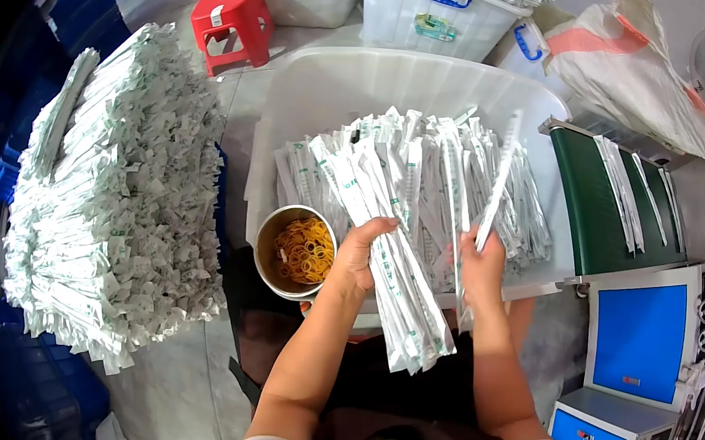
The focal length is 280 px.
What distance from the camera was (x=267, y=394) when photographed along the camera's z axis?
0.265 metres

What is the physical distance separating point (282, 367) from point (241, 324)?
14.4cm

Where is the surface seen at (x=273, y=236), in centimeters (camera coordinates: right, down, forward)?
(-13.3, 2.6, 45.3)

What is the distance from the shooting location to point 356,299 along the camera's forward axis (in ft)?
1.097

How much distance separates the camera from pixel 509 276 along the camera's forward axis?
0.622m

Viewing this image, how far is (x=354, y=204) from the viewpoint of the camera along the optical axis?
347mm

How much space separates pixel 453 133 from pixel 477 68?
0.983ft

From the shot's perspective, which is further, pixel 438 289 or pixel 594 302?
pixel 594 302

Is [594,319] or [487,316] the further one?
[594,319]

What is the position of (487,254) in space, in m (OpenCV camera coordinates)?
(0.164, 0.042, 0.310)

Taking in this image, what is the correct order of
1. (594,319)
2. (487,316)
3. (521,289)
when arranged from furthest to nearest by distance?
(594,319)
(521,289)
(487,316)

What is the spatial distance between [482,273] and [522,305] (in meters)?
0.223

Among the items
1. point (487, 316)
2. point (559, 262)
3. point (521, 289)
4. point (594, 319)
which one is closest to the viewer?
point (487, 316)

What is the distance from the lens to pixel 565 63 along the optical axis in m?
0.545

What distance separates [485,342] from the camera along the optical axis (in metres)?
0.284

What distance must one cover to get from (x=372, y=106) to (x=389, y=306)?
0.556 m

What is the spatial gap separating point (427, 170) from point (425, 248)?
151mm

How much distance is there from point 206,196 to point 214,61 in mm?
743

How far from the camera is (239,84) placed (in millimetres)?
982

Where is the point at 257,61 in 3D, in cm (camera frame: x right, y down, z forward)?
(-40.4, -64.1, 95.1)

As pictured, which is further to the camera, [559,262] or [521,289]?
[559,262]

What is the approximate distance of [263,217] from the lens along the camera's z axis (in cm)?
44.4

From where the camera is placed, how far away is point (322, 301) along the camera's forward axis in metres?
0.328
